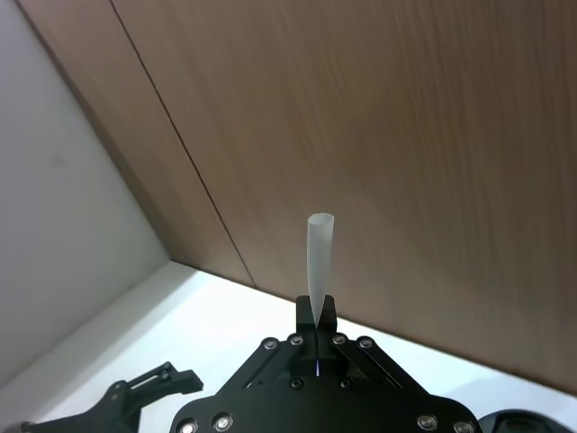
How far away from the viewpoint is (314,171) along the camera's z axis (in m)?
0.42

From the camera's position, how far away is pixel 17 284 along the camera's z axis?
74.1 centimetres

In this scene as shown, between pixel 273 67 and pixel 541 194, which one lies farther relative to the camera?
pixel 273 67

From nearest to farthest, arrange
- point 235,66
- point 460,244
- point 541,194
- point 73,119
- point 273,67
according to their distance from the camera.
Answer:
point 541,194 < point 460,244 < point 273,67 < point 235,66 < point 73,119

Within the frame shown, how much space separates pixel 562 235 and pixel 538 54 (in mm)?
138

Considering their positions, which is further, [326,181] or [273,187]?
[273,187]

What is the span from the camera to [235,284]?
745 millimetres

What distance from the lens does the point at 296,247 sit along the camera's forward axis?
536 millimetres

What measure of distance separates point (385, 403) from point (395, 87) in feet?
0.84

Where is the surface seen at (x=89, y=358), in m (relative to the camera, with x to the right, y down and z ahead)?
(-0.391, 0.278, 0.713)

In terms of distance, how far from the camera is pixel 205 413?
0.11 m

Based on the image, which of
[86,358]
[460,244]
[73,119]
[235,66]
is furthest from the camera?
[73,119]

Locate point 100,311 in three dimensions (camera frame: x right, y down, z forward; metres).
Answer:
(-0.440, 0.223, 0.852)

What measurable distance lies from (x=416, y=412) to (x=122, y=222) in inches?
34.11

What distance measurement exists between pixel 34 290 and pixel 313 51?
2.513ft

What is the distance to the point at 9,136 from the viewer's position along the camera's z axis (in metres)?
0.71

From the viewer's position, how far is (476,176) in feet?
0.97

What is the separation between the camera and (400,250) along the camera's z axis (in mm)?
403

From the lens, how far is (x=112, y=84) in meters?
0.63

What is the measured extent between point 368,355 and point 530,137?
21.3 cm

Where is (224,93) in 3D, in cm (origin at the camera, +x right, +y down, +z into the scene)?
(-7.8, -15.0, 44.6)

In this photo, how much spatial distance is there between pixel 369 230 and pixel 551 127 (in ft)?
0.68

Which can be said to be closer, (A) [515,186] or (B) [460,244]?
(A) [515,186]
